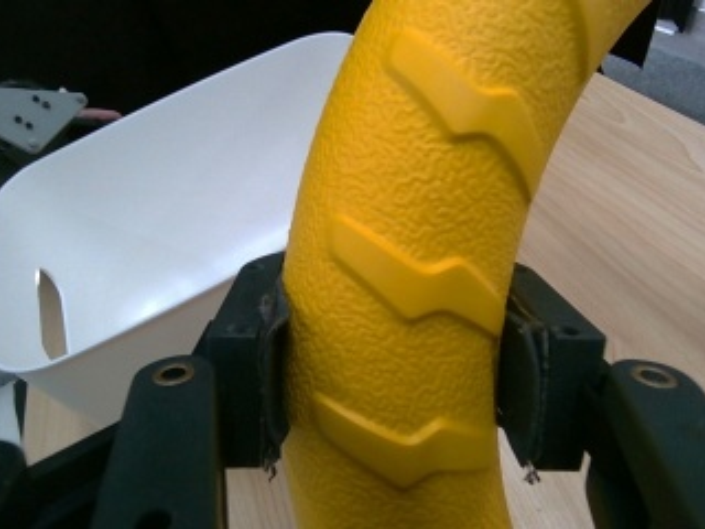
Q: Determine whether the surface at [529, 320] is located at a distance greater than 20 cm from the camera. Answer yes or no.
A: No.
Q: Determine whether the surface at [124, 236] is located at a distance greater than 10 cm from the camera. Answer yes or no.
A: Yes.
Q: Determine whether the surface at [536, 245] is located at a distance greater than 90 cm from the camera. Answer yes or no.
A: No.
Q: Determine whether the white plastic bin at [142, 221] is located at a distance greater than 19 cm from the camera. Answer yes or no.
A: Yes.
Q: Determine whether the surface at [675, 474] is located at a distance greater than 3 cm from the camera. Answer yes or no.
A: Yes.
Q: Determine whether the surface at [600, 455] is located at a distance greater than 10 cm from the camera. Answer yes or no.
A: No.
